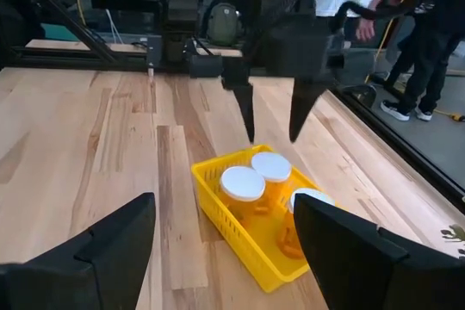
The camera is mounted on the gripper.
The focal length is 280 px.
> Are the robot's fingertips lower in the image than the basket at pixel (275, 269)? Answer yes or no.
No.
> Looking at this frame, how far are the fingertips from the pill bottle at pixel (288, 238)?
Roughly 21.7 centimeters.
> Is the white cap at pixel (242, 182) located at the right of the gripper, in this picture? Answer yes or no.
yes
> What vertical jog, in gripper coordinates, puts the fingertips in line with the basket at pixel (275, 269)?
The TCP, moving up or down in the end effector's frame to center on the basket at pixel (275, 269), needs to go 11.0 centimeters down.
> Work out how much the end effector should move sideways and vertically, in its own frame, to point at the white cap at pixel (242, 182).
Aligning the claw with the white cap at pixel (242, 182) in the gripper's own frame takes 3.0 centimeters to the right and 6.8 centimeters down.
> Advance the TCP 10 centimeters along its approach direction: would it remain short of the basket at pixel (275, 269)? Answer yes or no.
no
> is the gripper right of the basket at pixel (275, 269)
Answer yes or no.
no
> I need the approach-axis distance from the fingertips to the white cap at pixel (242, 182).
About 15.9 centimeters along the axis.
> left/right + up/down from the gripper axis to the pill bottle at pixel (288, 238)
Go 8.1 centimeters to the right and 13.1 centimeters down.
